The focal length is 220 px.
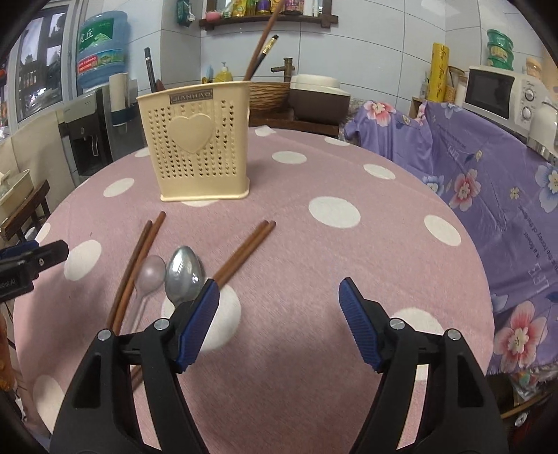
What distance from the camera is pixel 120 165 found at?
0.40m

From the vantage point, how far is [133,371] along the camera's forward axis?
10.3cm

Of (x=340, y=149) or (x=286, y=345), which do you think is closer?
(x=286, y=345)

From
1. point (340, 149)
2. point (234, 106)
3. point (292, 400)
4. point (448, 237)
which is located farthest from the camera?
point (340, 149)

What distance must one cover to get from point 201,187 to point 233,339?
204 millimetres

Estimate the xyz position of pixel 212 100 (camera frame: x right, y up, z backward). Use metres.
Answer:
(-0.073, 0.138, -0.201)

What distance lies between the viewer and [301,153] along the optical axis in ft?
1.43

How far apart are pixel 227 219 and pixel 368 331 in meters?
0.21

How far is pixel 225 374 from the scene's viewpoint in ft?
0.39

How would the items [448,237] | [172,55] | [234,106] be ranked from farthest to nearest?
[172,55], [448,237], [234,106]

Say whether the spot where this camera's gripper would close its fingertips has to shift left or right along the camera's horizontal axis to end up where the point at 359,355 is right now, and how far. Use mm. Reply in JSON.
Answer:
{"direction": "right", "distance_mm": 59}

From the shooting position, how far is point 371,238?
23.5cm

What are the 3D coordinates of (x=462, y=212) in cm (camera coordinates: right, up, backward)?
(59.1, 4.1, -50.1)

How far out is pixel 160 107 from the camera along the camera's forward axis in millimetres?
195

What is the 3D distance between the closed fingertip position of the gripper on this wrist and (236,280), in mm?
69

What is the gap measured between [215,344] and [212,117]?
226mm

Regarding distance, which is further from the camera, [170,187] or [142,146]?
[142,146]

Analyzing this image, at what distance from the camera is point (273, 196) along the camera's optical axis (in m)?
0.30

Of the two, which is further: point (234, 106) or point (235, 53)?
point (235, 53)

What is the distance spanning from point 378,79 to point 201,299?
1331mm

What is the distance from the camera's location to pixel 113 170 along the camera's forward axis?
15.11 inches

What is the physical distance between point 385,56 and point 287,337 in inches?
53.63

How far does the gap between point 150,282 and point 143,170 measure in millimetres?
311

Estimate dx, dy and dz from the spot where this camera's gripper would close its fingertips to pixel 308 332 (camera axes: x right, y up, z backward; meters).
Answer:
(0.021, -0.045, -0.019)

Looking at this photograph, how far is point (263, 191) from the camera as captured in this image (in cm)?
30.7

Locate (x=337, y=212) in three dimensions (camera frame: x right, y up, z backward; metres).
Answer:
(0.077, 0.017, -0.273)

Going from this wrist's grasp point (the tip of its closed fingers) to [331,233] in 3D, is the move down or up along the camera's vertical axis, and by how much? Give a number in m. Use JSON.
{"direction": "up", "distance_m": 0.028}
